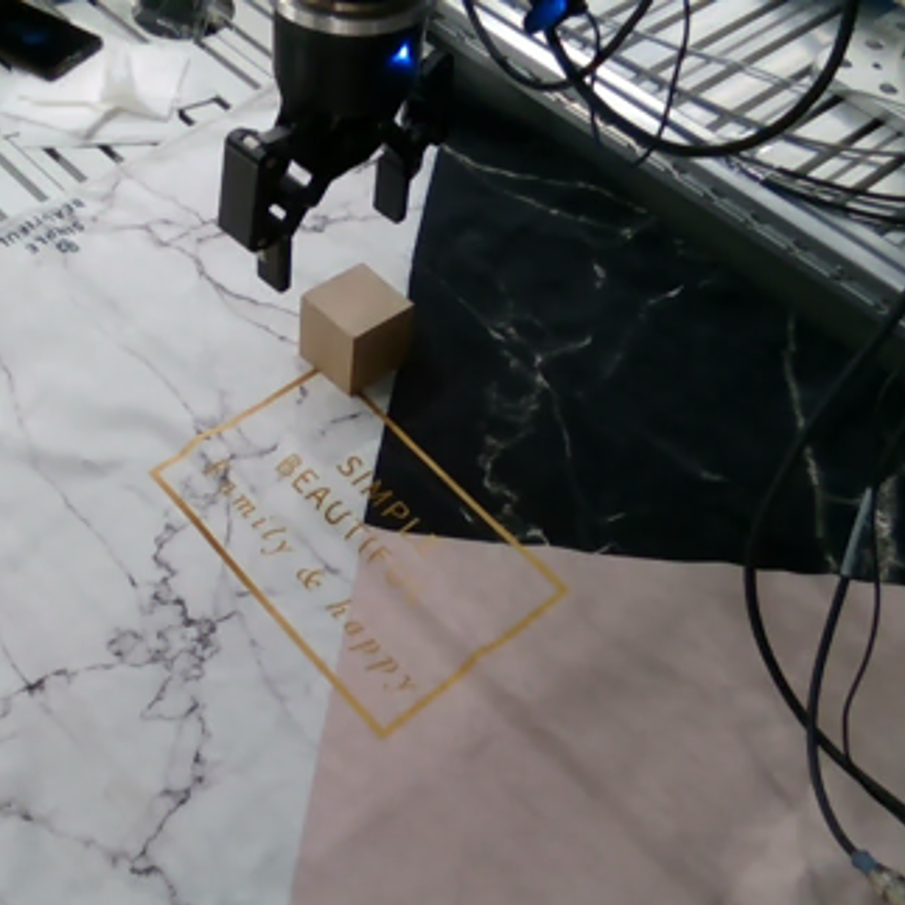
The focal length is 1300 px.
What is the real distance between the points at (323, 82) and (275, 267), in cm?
11.7
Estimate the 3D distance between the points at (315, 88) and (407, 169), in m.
0.121
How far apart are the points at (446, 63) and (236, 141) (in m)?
0.131
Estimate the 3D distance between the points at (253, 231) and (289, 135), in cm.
5.1
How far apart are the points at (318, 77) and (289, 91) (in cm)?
2.1
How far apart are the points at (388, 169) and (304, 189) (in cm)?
9.0
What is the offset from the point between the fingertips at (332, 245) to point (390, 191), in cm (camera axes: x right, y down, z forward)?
3.4, -3.2, 0.4
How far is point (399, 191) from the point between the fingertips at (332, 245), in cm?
4.9
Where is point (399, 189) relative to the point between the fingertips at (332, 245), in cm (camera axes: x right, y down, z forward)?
3.8, -3.1, -0.3
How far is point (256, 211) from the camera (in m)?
0.658
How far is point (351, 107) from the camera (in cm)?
63.0
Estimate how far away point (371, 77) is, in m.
0.619
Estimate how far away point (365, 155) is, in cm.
69.4
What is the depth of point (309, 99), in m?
0.632
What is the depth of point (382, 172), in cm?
74.7
